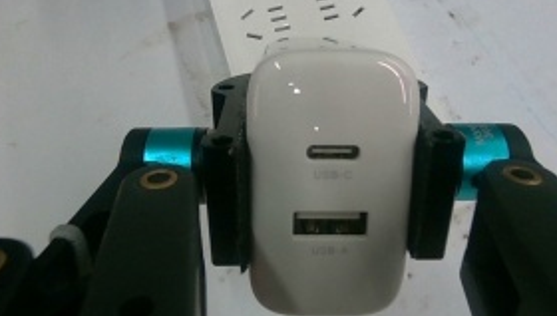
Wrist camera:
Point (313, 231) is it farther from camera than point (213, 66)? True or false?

false

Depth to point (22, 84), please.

Roughly 232 millimetres from the viewpoint.

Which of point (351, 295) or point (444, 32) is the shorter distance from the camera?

Point (351, 295), by the look of it.

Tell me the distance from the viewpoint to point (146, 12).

About 248 millimetres.

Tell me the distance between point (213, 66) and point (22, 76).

Close to 105 millimetres.

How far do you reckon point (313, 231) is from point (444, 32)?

Somewhere around 193 millimetres.

